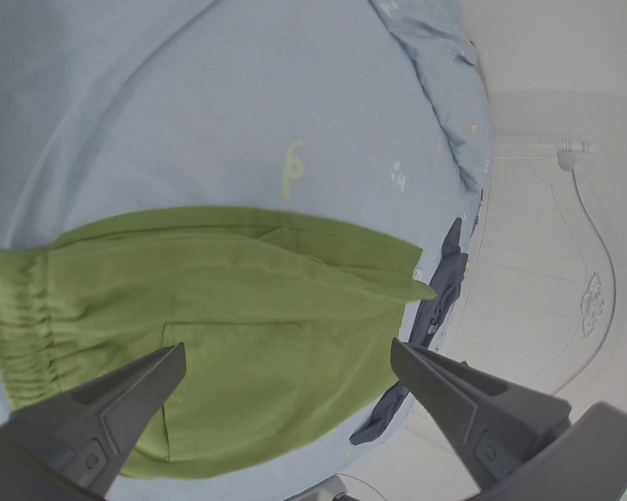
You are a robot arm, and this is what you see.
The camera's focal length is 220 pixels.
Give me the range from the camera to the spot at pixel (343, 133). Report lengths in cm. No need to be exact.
Roughly 22 cm
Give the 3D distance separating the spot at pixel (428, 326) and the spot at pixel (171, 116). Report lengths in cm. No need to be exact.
Roughly 71 cm
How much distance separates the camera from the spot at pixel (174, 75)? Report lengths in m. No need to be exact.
Roughly 0.10 m
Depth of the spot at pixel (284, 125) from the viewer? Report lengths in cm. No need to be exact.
Roughly 17 cm
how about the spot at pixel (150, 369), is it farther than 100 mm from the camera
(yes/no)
No
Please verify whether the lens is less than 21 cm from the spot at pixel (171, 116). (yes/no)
Yes
